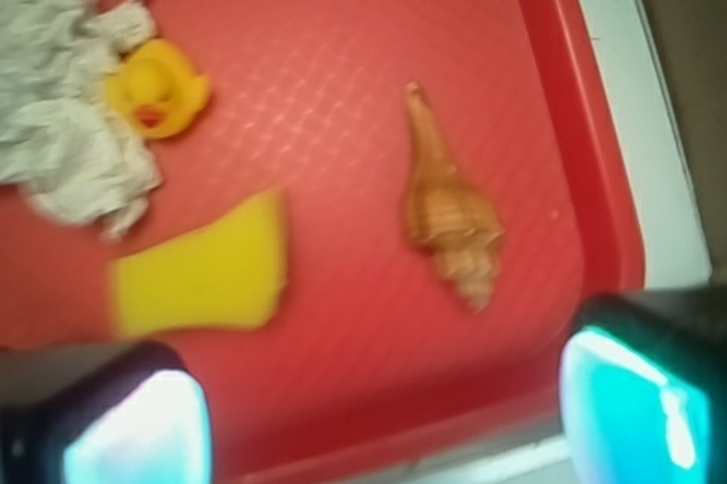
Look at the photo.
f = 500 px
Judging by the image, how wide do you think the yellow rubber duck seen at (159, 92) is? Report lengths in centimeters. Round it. 3 centimeters.
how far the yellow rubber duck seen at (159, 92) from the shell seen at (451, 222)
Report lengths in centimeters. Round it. 12 centimeters.
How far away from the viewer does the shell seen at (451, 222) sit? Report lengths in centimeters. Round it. 19 centimeters.
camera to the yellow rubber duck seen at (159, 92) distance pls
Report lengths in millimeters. 191 millimeters.
